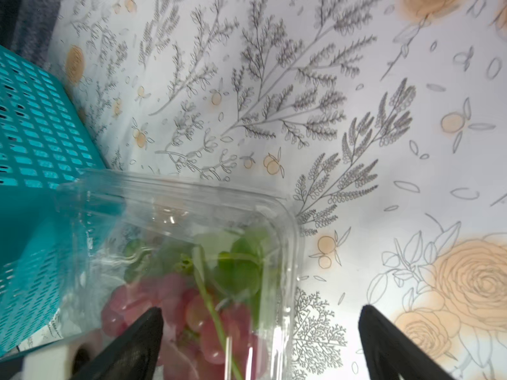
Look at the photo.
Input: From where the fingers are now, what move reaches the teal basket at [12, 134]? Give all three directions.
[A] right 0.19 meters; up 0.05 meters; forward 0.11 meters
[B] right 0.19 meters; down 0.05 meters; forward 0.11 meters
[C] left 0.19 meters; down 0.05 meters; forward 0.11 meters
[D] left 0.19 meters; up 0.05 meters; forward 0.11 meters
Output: [D] left 0.19 meters; up 0.05 meters; forward 0.11 meters
